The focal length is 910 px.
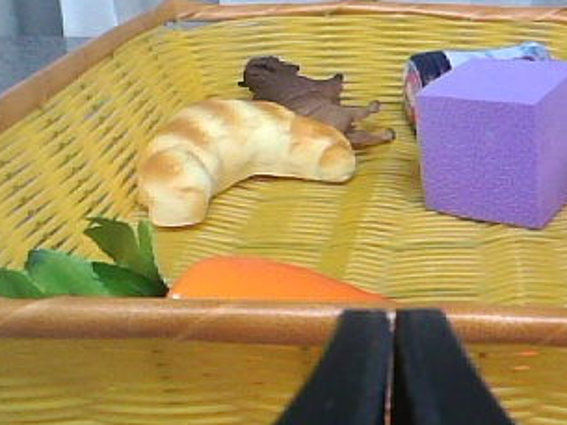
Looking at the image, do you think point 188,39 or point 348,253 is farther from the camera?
point 188,39

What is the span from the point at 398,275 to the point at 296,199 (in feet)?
0.274

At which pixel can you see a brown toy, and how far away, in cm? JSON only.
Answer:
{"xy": [307, 95], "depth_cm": 48.9}

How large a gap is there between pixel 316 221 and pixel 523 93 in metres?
0.106

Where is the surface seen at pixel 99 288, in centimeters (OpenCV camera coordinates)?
(-5.8, 2.4, 30.4)

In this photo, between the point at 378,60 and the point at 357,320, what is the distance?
0.445m

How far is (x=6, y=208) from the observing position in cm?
34.4

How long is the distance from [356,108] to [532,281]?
169mm

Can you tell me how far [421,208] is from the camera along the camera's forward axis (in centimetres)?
41.6

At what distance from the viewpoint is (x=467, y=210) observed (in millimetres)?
404

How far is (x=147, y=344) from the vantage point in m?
0.214

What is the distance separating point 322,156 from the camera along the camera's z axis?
1.444 feet

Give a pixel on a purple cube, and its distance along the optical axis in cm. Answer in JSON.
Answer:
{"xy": [499, 140], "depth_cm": 38.1}

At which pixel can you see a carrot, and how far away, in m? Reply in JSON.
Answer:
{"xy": [266, 279], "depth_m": 0.287}

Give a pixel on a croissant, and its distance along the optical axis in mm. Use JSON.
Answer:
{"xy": [238, 151], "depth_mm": 431}

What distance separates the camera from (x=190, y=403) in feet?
0.772

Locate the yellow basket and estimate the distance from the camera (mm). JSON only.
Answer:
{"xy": [248, 383], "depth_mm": 226}

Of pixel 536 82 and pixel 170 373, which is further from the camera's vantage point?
pixel 536 82

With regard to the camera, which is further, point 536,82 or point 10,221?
point 536,82

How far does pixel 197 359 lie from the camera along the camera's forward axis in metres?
0.218

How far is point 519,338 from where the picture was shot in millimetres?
203

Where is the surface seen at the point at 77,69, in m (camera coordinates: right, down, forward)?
(-0.093, -0.065, 0.428)
